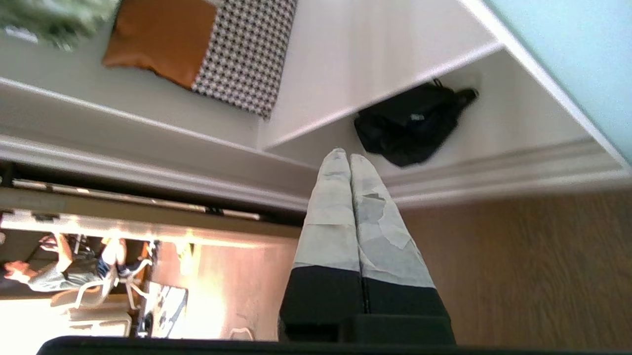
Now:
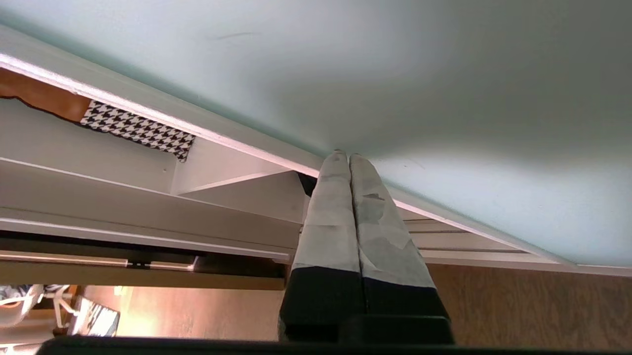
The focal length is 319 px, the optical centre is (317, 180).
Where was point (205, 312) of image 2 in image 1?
[271, 278]
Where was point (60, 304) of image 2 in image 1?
[132, 288]
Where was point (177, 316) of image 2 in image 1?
[244, 285]
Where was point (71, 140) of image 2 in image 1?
[183, 104]
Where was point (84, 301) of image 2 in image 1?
[151, 284]
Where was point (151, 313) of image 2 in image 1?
[218, 285]
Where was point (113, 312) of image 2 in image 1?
[182, 290]
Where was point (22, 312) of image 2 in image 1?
[103, 295]
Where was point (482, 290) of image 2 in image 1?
[544, 215]
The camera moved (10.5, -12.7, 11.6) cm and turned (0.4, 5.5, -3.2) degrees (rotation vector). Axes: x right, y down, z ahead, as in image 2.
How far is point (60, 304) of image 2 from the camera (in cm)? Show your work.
Match in image 1: (132, 288)
Lens distortion: small
Without the rotation = (132, 288) rotated by (-0.4, -5.5, 3.2) degrees = (82, 286)
Disparity in x = 82 − 60 = 22 px
Pixels from centre = 82 − 317 = -235 px
Depth = (focal length × move right − pixels from centre × move ahead) / disparity = (319 × 10.5 − (-235) × 11.6) / 22 = (3349.5 − (-2726)) / 22 = 6075.5 / 22 = 276.2 cm
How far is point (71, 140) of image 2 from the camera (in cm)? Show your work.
Match in image 1: (183, 104)
Lens distortion: small
Without the rotation = (183, 104) rotated by (-0.4, -5.5, 3.2) degrees = (150, 94)
Disparity in x = 150 − 71 = 79 px
Pixels from centre = 150 − 317 = -167 px
Depth = (focal length × move right − pixels from centre × move ahead) / disparity = (319 × 10.5 − (-167) × 11.6) / 79 = (3349.5 − (-1937.2)) / 79 = 5286.7 / 79 = 66.9 cm
